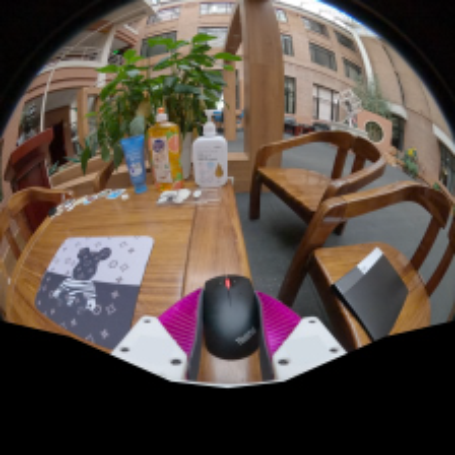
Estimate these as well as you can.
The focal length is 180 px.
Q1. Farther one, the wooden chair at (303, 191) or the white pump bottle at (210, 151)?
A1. The more distant is the wooden chair.

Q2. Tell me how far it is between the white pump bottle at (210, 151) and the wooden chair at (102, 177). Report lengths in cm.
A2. 71.6 cm or so.

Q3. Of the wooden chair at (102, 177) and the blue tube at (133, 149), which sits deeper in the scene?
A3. The wooden chair is further away.

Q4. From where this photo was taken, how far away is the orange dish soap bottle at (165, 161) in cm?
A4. Close to 39.7 cm.

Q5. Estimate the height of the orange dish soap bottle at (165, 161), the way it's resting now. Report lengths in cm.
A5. I'd say 18.4 cm.

